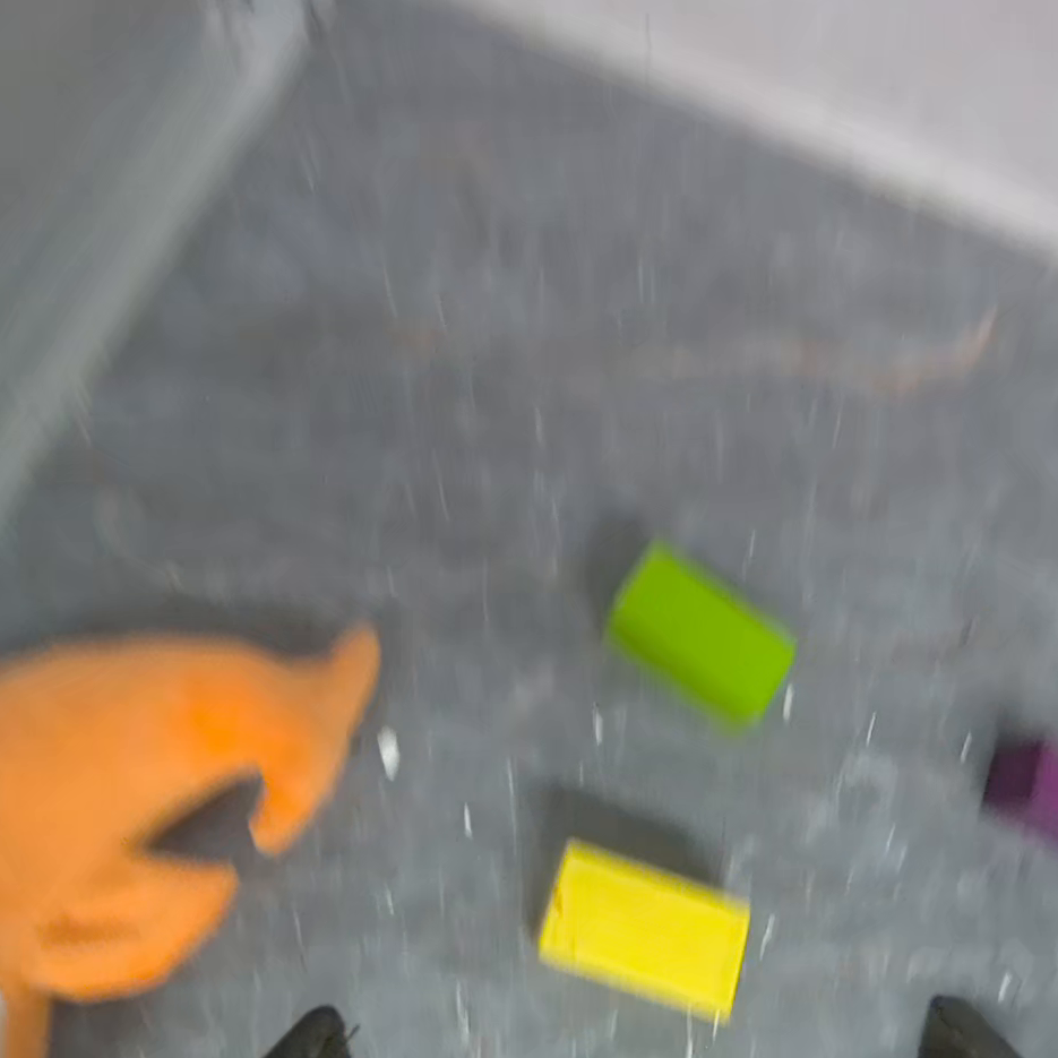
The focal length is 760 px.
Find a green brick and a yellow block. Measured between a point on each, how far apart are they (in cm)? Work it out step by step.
Green brick: at (685, 625), depth: about 25.2 cm
Yellow block: at (647, 931), depth: about 22.1 cm
Difference in the image plane: about 8.5 cm
Depth difference = 25.2 - 22.1 = 3.1 cm
Distance = sqrt(difference in the image plane^2 + depth difference^2) = sqrt(8.5^2 + 3.1^2) = 9.0 cm
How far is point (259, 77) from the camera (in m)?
0.327
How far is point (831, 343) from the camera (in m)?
0.336
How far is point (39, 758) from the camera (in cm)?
18.4
